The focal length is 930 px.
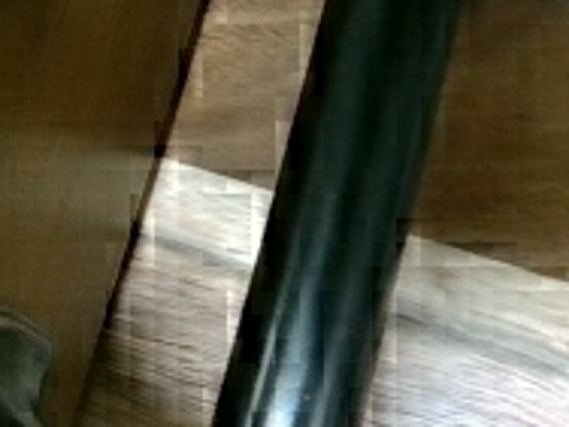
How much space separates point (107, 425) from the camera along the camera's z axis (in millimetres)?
208

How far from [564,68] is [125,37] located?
9.5 cm

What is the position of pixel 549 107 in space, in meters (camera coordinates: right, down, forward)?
(0.059, -0.023, 0.202)

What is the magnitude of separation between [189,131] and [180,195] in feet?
0.047

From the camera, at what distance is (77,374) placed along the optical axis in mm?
202

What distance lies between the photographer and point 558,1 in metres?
0.204

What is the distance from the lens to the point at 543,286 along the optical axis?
0.197 metres

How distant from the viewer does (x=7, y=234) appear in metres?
0.166

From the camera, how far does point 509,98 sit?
203mm

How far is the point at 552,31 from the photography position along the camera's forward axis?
0.204 metres

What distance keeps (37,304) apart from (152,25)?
60 mm

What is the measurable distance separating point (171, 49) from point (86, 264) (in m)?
0.050

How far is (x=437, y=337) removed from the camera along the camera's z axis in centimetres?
19.9

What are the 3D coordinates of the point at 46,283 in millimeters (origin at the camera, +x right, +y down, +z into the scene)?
(-44, 13, 181)

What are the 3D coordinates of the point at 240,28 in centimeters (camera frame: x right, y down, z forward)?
(-1.0, -4.2, 21.5)

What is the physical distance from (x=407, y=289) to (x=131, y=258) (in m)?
0.061

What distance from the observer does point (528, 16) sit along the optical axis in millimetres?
205

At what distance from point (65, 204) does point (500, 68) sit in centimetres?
9.7
